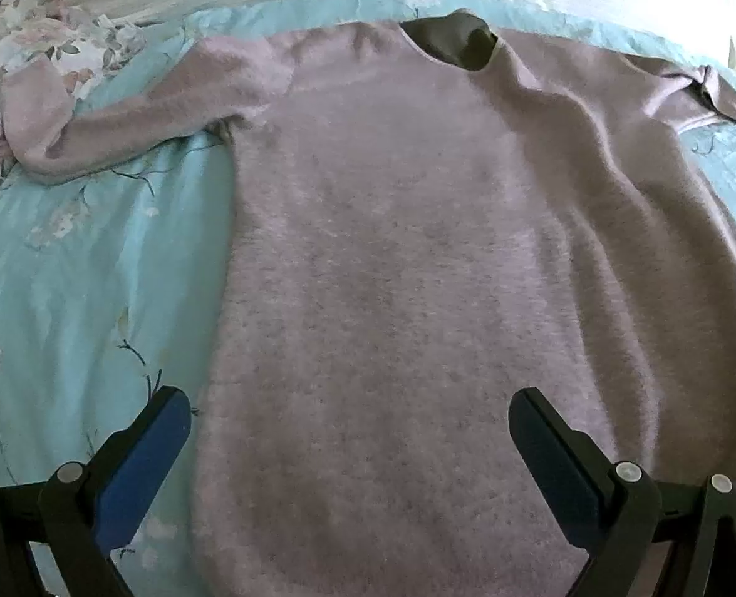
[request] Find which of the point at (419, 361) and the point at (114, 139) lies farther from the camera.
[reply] My answer is the point at (114, 139).
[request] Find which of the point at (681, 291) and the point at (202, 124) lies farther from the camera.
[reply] My answer is the point at (202, 124).
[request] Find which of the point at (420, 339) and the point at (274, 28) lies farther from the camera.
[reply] My answer is the point at (274, 28).
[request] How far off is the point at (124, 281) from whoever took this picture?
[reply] 24.5cm or so.
